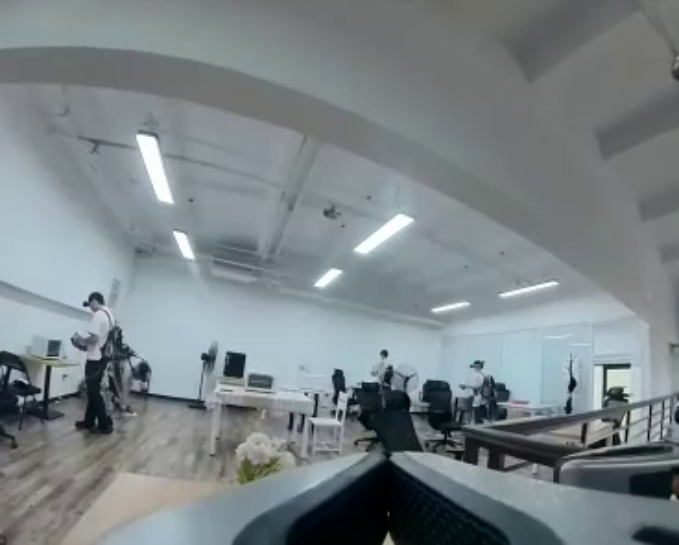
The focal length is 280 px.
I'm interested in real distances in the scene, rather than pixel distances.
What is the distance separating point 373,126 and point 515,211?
2.958 ft

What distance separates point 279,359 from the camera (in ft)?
18.615

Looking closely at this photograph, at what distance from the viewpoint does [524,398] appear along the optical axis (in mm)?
3913

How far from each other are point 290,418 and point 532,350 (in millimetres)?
4499

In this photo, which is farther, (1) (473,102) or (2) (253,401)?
(2) (253,401)

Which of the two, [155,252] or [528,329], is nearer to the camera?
[528,329]

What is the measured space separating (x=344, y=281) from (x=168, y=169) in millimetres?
3967

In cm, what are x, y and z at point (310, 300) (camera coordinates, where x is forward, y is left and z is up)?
(623.5, 64.3, -60.8)

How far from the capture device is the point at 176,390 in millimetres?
4825

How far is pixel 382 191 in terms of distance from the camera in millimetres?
3693

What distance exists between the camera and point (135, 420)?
3136mm

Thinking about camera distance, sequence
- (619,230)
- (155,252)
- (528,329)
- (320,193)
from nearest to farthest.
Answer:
(619,230), (320,193), (528,329), (155,252)

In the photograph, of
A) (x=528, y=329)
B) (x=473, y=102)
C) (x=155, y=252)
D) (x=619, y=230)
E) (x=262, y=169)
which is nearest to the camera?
(x=473, y=102)

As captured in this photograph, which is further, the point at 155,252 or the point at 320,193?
the point at 155,252

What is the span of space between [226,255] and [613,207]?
6.193 metres

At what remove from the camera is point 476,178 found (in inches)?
46.89

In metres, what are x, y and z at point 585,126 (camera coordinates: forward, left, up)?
(2.083, -2.384, 1.598)

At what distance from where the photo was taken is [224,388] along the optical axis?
3114 mm

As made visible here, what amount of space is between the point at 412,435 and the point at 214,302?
4.953 m

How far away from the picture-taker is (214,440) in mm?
2705

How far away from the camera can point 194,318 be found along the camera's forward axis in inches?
211.30

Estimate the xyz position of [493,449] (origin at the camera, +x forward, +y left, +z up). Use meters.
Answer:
(0.819, -0.576, -0.662)

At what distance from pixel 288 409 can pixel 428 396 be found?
2.255 meters
